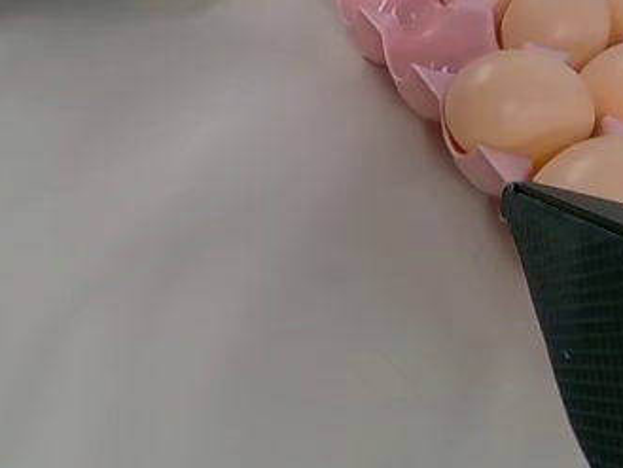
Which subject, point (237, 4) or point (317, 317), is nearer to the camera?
point (317, 317)

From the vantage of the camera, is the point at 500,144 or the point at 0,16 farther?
the point at 0,16

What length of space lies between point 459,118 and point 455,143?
0.54 inches

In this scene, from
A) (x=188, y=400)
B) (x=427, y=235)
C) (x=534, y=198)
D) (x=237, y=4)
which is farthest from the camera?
(x=237, y=4)

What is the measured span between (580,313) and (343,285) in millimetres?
146

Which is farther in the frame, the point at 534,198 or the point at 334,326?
the point at 334,326

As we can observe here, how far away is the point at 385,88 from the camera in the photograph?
310mm

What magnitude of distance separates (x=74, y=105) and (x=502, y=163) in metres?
0.159

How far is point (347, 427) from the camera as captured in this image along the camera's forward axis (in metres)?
0.203

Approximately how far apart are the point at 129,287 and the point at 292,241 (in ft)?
0.179

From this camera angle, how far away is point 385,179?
27.2 centimetres

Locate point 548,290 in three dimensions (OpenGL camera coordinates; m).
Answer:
(0.029, -0.007, -0.098)

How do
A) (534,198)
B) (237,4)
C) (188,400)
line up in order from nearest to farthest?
1. (534,198)
2. (188,400)
3. (237,4)

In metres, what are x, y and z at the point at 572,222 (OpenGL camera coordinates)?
(0.030, 0.002, -0.091)

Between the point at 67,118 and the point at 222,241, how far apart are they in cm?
8.6

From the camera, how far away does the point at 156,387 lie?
0.203m

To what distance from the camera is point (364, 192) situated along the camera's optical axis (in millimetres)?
265

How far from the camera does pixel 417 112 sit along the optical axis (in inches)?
11.50

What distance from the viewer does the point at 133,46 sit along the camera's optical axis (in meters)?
0.313

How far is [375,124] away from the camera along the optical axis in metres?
0.292

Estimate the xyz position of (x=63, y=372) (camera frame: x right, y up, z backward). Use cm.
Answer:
(-6.7, -3.8, -20.2)

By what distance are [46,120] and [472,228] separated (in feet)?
0.522

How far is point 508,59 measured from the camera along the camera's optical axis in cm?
24.5
